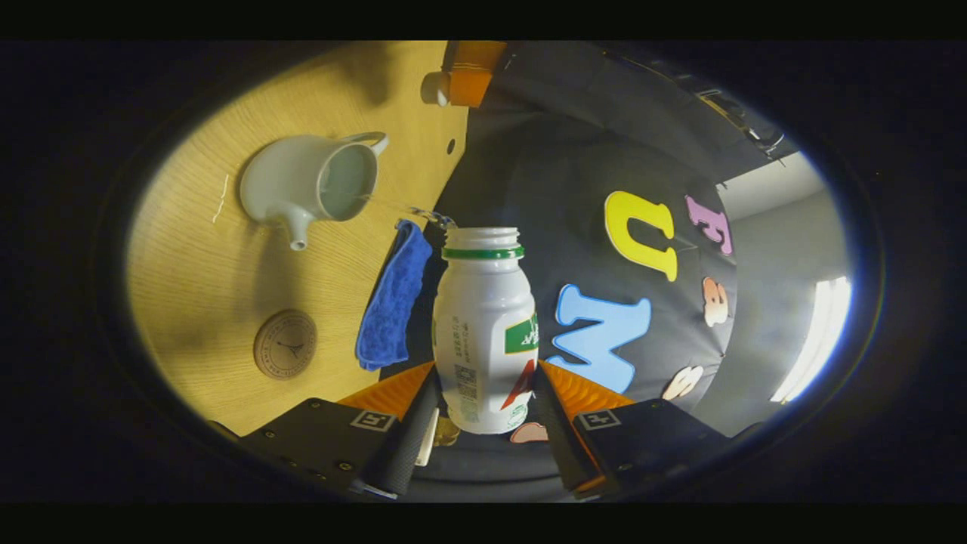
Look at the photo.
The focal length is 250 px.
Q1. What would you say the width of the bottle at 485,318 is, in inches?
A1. Roughly 2.0 inches

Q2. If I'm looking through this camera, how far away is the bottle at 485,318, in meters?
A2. Roughly 0.105 meters

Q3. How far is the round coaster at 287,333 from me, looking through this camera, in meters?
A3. Roughly 0.164 meters

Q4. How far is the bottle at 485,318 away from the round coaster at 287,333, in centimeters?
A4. Roughly 17.9 centimeters

